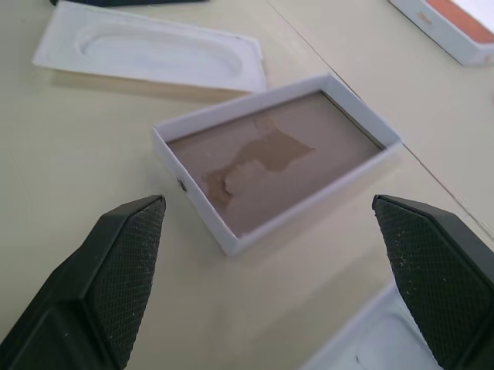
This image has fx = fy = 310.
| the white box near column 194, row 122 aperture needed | 98mm |
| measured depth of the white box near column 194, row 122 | 215mm |
